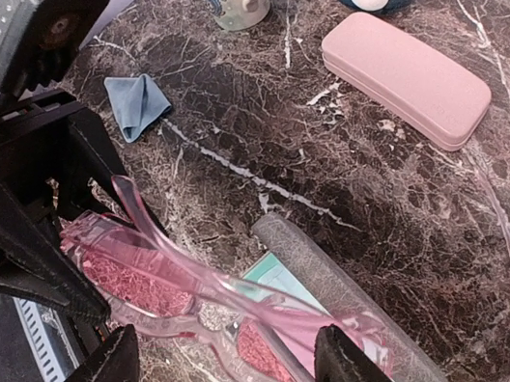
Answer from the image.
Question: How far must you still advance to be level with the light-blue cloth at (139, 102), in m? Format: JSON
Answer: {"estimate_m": 0.328}

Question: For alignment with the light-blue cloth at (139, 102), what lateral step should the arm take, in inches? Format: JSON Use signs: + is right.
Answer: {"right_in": -4.2}

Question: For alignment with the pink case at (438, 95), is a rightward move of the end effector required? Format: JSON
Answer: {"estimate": true}

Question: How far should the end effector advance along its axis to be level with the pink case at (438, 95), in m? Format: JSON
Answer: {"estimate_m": 0.174}

